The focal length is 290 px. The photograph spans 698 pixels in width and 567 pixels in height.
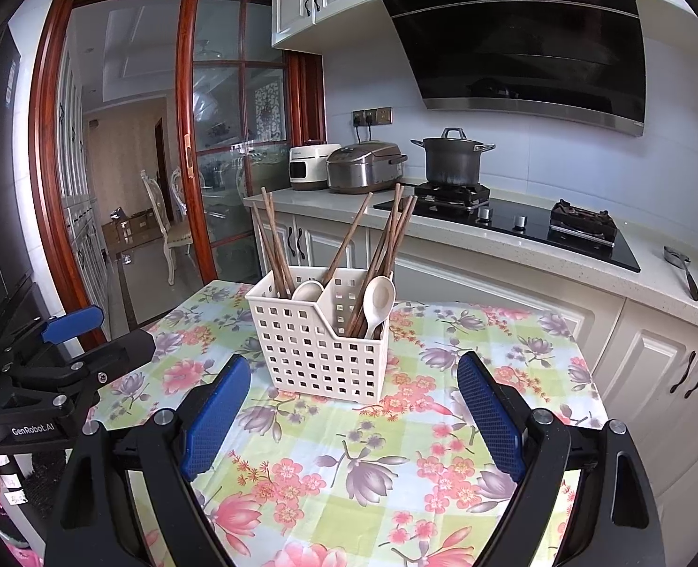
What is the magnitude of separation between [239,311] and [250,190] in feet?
3.947

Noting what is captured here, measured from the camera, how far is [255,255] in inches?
67.34

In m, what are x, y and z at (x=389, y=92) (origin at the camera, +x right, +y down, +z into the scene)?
(0.198, -0.954, 1.210)

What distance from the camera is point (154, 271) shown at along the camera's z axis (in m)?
2.813

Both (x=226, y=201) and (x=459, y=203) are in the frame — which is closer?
(x=459, y=203)

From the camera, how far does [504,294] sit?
0.643 meters

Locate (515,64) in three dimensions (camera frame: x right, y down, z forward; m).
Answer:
(0.563, -0.748, 0.645)

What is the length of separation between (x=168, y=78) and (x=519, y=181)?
5226 mm

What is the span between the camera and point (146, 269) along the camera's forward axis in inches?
112.81

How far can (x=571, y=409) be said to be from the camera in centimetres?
27.6

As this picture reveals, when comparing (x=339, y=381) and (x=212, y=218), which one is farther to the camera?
(x=212, y=218)

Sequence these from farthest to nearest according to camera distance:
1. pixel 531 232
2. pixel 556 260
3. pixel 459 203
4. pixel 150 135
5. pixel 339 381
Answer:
pixel 150 135 → pixel 459 203 → pixel 531 232 → pixel 556 260 → pixel 339 381

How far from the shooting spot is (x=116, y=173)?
3764 mm

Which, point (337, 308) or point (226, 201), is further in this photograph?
point (226, 201)

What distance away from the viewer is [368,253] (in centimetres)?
92.5

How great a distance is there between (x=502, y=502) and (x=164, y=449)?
0.980 ft

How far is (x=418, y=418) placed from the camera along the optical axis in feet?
1.033

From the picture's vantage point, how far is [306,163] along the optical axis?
1277 millimetres

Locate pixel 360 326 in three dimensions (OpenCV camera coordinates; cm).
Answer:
(1.3, 5.0, 33.4)

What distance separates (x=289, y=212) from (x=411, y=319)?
2.545ft

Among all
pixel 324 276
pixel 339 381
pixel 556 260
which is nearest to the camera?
pixel 339 381

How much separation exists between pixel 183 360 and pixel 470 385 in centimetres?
46.2

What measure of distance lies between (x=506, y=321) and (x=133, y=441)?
21.47 inches
